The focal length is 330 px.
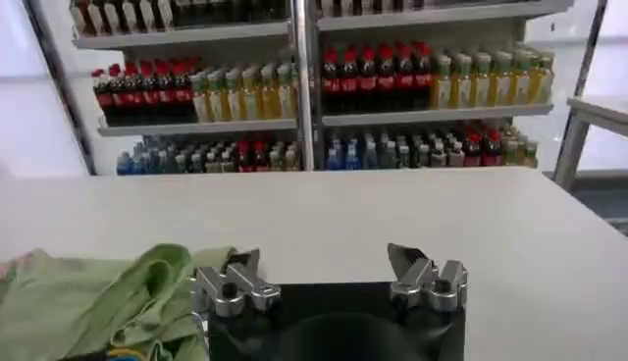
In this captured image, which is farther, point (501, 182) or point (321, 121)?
point (321, 121)

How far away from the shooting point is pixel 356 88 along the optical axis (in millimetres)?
1298

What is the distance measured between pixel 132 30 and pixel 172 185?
98.9 cm

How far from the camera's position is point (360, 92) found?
4.273 feet

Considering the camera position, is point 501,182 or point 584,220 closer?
point 584,220

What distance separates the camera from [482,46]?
145.2 centimetres

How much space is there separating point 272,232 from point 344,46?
1.223 meters

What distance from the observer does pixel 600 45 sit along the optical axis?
1715 mm

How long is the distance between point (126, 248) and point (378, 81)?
1.085 m

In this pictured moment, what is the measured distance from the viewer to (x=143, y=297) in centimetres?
33.9

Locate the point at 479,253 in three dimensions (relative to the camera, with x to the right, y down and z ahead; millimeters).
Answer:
(202, 84, 406)

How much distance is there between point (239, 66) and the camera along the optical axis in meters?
1.457

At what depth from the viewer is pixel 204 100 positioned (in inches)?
52.96

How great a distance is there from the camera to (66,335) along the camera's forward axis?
32.2 cm

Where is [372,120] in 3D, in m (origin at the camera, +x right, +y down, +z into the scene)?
(0.219, -0.268, 1.308)

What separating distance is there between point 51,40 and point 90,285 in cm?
221.0

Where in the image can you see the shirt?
(108, 293)
